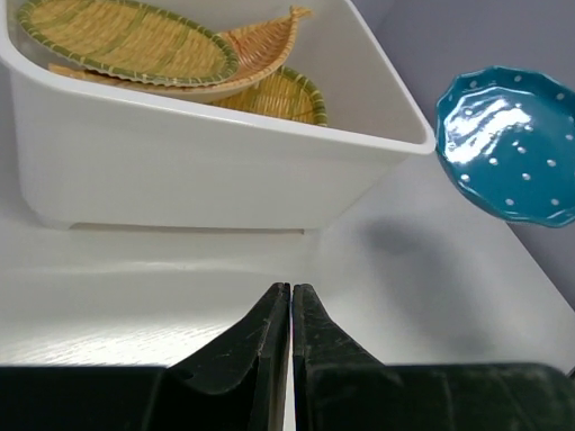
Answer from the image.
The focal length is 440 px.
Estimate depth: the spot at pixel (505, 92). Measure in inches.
around 19.2 in

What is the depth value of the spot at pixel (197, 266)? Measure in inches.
around 15.9 in

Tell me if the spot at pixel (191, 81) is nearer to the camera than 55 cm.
yes

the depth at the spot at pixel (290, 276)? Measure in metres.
around 0.446 m

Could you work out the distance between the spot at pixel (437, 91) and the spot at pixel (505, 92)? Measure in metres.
around 0.370 m

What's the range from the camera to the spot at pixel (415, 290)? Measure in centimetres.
around 52.5 cm

